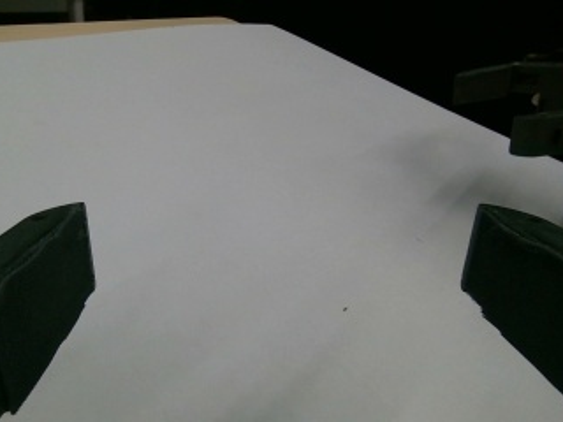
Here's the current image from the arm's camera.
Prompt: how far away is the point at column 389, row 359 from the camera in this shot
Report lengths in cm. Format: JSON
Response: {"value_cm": 19.1}

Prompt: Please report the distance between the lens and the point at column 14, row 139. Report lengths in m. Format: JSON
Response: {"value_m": 0.235}

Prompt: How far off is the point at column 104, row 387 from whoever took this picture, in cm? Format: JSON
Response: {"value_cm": 14.2}

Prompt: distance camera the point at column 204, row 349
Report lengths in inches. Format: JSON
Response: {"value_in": 6.6}

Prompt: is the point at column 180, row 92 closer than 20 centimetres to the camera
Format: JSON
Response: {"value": false}

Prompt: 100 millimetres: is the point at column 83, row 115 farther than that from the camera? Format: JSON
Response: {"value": true}

